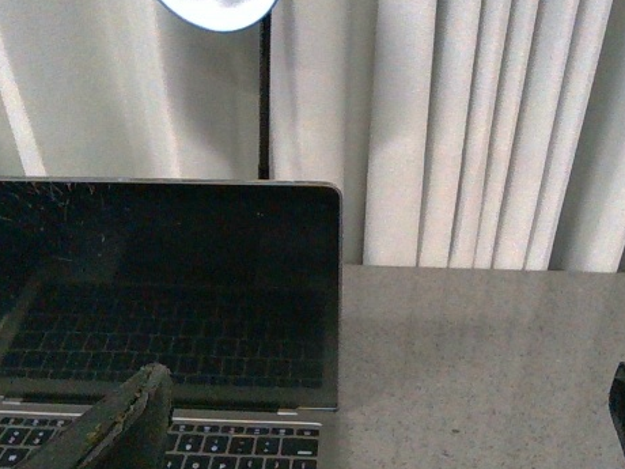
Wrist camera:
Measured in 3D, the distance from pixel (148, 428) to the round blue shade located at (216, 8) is 0.379 m.
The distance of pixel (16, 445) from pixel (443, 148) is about 0.452 m.
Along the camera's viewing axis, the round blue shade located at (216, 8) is 0.409 m out.
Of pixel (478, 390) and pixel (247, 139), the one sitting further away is pixel (247, 139).
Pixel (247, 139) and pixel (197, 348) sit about 0.311 m from each other.
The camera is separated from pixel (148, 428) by 0.089 m.
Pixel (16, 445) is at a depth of 0.401 m.
